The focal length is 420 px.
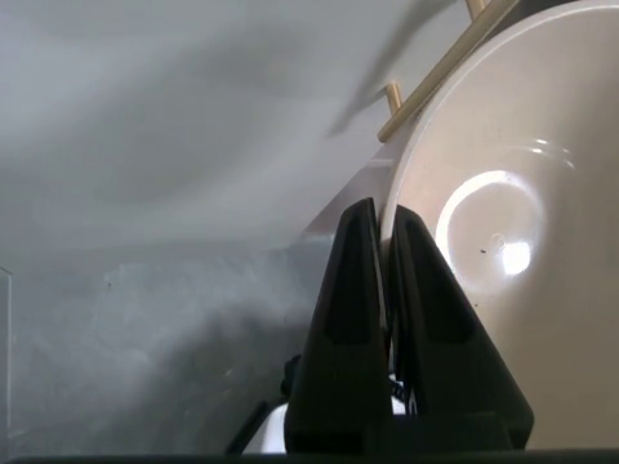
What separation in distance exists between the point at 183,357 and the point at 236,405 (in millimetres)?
128

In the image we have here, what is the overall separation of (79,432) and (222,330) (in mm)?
263

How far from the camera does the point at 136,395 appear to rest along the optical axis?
2.352 ft

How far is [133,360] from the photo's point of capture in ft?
2.394

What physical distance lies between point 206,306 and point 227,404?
0.179m

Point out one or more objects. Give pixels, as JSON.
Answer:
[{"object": "large bowl", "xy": [583, 221]}]

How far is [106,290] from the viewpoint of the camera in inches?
29.32

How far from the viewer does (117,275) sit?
0.758 meters

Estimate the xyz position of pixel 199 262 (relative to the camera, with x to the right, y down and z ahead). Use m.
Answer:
(-0.206, 0.058, 0.815)

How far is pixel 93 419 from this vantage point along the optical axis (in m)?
0.689

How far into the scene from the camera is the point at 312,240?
0.914 meters

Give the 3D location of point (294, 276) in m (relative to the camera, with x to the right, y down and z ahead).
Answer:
(-0.028, 0.092, 0.870)

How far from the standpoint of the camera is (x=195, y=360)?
0.761 metres

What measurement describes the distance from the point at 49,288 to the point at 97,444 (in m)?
0.261

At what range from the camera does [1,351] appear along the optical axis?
66.2cm
